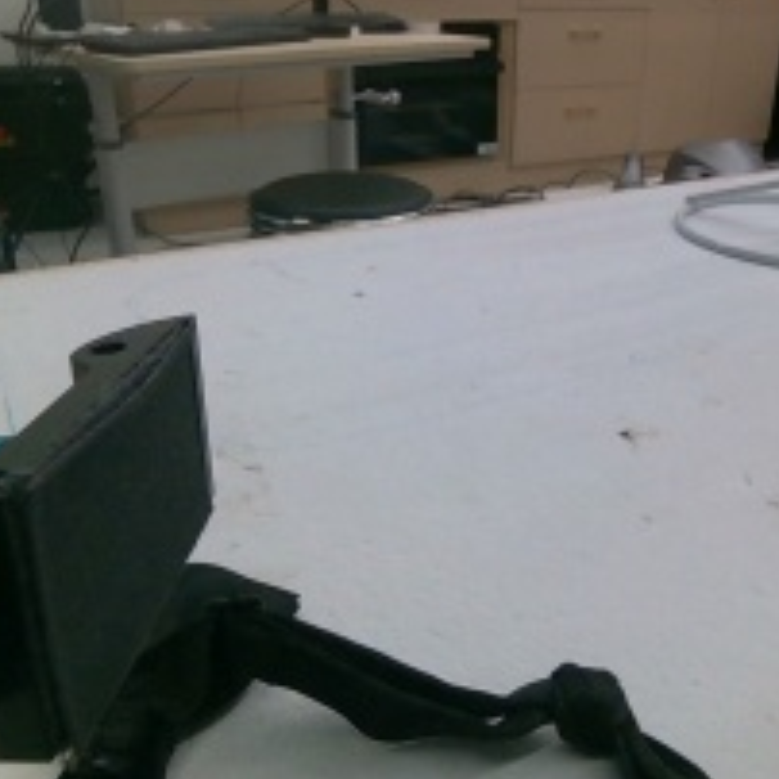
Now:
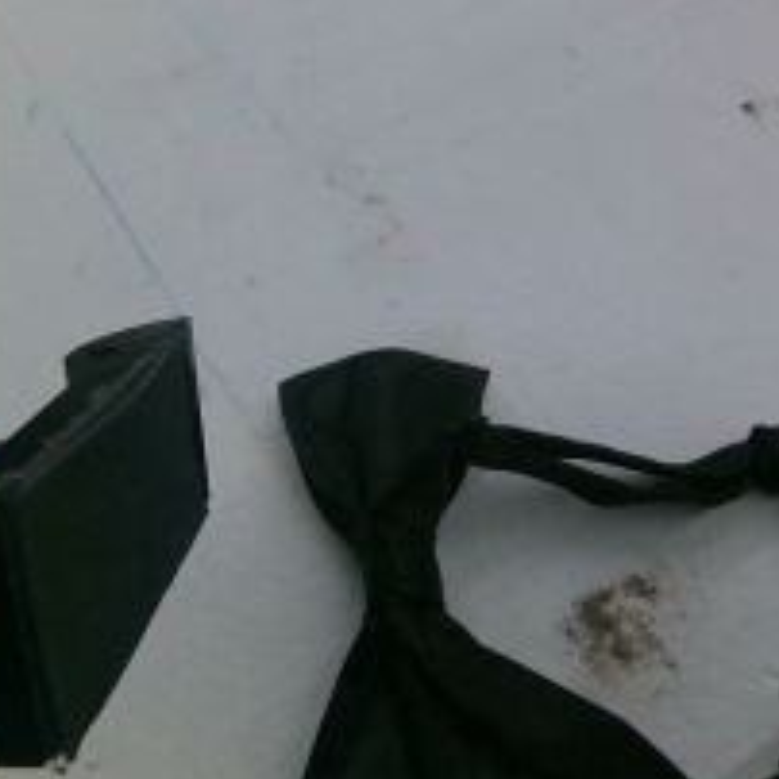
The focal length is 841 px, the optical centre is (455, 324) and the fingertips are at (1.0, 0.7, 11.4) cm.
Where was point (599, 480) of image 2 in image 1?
[379, 703]
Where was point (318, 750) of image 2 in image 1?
out of view
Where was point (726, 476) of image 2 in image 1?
[517, 703]
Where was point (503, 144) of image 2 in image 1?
[388, 441]
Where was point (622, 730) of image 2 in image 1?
out of view
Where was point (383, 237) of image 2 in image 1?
[249, 495]
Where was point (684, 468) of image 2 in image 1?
[474, 695]
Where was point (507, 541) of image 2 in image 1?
[264, 771]
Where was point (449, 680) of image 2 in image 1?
out of view
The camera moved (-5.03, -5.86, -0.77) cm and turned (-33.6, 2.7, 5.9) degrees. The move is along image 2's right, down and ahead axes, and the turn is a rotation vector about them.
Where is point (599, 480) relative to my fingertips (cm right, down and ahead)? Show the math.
Same point in image 1: (379, 703)
Lens distortion: small
Without the rotation = (379, 703) rotated by (33.6, -2.7, -5.9) degrees = (357, 194)
Parallax in y = 194 - 480 = -286 px
Pixels from centre = 194 - 324 = -130 px
Depth = (focal length × move down - pixels from centre × move ahead) / parallax = (841 × (-5.86) - (-130) × (-0.77)) / (-286) = (-4928.26 - 100.1) / (-286) = -5028.36 / (-286) = 17.6 cm
Right of the camera = (x - centre x) × depth / focal length = (599 - 455) × 17.6 / 841 = 3.0 cm
Down from the camera = (y - centre y) × depth / focal length = (480 - 324) × 17.6 / 841 = 3.3 cm
Offset = (right, down, depth) - fingertips = (3.0, 3.3, 17.6) - (1.0, 0.7, 11.4) = (2.0, 2.6, 6.2) cm
Between the fingers? no
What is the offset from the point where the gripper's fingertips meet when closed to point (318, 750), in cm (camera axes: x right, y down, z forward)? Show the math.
Same point in image 1: out of view, so can't triangulate
Depth by eye ≈ 14.9 cm
Right of the camera = (x - centre x) × depth / focal length = (318 - 455) × 14.9 / 841 = -2.4 cm
Down from the camera = (y - centre y) × depth / focal length = (750 - 324) × 14.9 / 841 = 7.5 cm
Offset = (right, down, depth) - fingertips = (-2.4, 7.5, 14.9) - (1.0, 0.7, 11.4) = (-3.4, 6.8, 3.5) cm
Between the fingers? no
